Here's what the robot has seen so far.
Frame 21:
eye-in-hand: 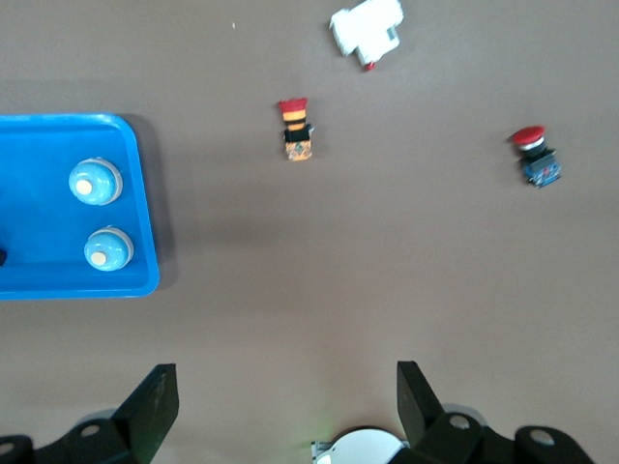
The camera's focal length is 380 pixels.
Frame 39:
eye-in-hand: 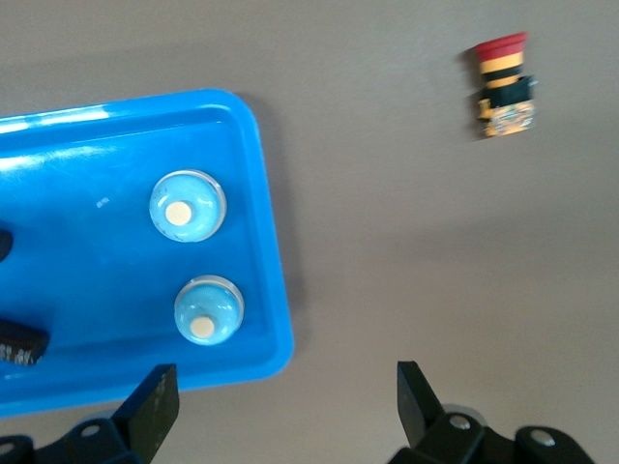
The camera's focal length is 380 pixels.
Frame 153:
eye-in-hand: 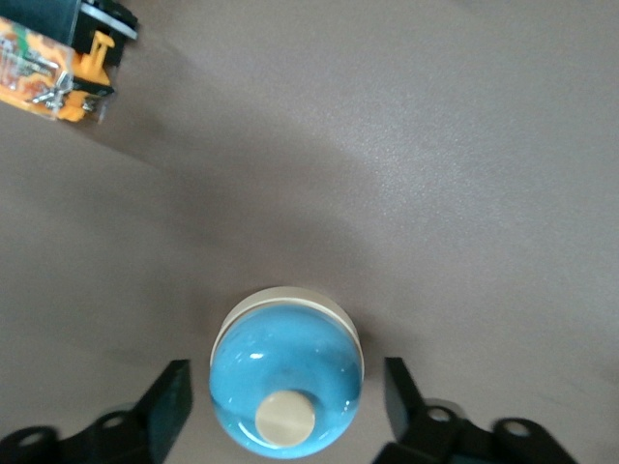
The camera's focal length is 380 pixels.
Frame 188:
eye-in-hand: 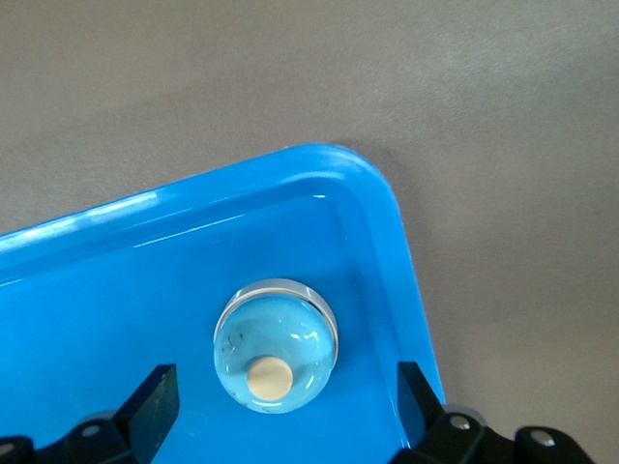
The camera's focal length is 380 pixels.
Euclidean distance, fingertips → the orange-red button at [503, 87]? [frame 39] 28.3 centimeters
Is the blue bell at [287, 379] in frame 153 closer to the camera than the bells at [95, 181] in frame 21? yes
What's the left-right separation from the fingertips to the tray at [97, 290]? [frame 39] left by 19.2 centimeters
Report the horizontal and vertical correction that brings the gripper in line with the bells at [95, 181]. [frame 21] left by 27.2 centimeters, up by 9.0 centimeters
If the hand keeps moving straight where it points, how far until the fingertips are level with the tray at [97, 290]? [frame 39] 19.2 centimeters
